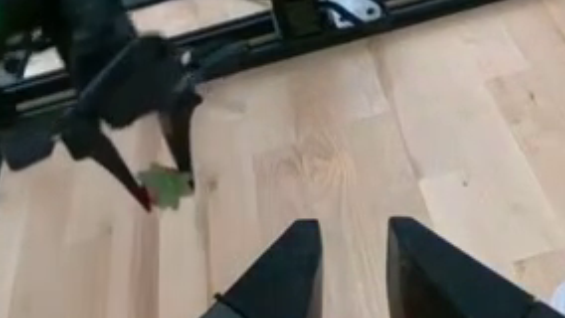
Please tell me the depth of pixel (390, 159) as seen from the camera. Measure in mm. Roughly 580 mm
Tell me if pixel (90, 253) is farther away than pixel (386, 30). No
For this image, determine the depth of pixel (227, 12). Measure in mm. Roughly 781 mm
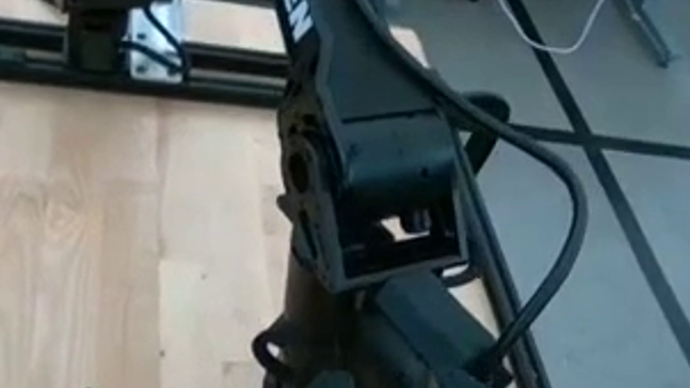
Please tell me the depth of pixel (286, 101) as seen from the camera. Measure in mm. Roughly 345 mm
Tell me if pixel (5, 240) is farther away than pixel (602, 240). No
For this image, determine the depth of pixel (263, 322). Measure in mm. Roughly 602 mm
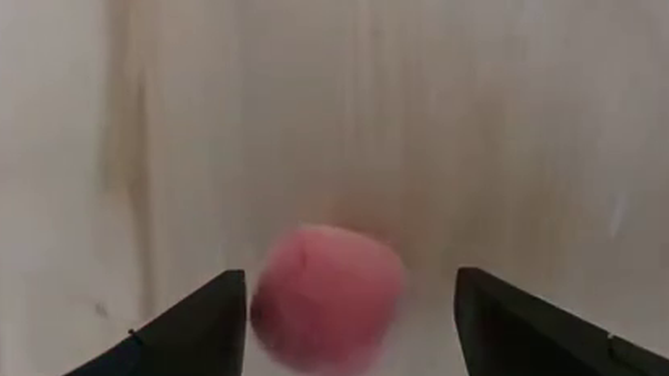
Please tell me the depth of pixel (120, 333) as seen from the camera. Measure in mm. Roughly 133 mm
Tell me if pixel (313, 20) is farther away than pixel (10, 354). No
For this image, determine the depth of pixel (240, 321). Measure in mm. Roughly 94 mm
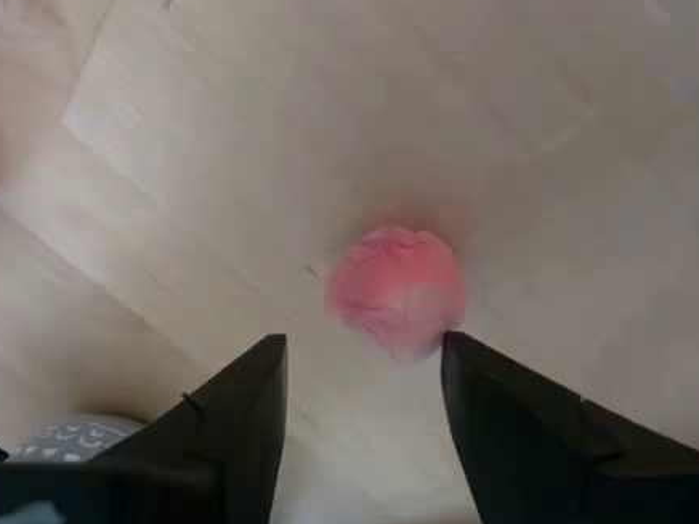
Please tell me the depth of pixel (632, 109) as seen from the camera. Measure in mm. Roughly 97 mm
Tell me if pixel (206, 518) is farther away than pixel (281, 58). No
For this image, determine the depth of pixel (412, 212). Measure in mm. Roughly 121 mm
